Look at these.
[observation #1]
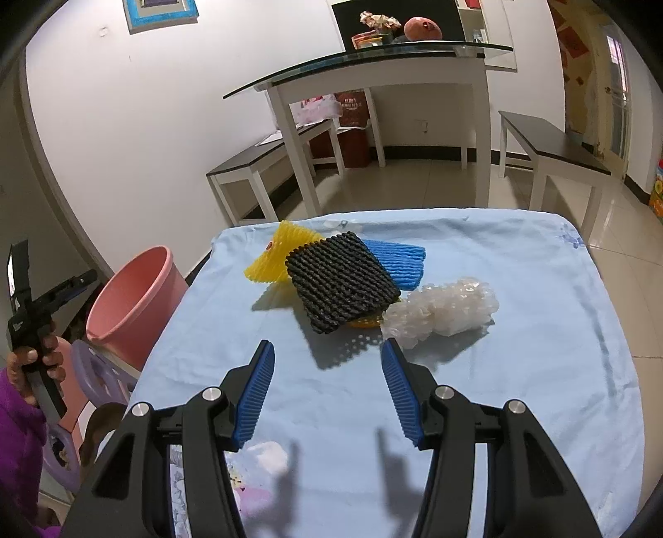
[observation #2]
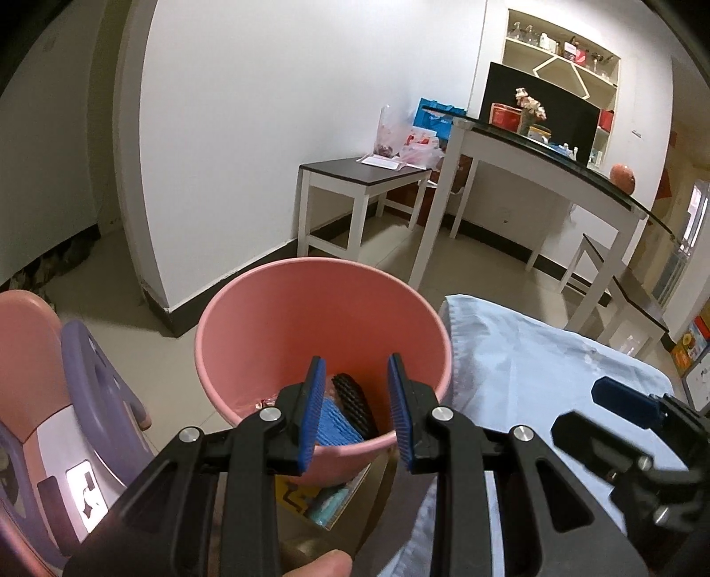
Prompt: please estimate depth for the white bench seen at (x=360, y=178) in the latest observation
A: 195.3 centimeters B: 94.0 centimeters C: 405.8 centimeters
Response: B

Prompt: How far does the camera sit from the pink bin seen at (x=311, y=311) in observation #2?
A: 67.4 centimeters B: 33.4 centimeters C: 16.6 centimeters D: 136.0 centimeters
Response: B

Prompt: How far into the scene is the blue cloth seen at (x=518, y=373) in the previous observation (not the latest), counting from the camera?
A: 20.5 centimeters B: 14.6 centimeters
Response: B

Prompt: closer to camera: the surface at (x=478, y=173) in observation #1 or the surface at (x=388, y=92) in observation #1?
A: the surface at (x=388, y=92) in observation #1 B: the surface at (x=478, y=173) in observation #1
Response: B

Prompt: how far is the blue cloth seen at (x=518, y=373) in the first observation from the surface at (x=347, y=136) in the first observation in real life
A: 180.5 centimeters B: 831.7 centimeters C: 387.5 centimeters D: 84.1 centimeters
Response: A

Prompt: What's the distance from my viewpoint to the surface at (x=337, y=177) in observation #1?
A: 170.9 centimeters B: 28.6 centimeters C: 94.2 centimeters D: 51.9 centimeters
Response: A

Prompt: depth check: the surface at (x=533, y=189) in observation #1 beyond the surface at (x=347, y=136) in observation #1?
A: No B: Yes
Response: A

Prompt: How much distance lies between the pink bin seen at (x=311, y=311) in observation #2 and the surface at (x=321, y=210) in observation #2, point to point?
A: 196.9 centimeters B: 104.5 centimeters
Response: B

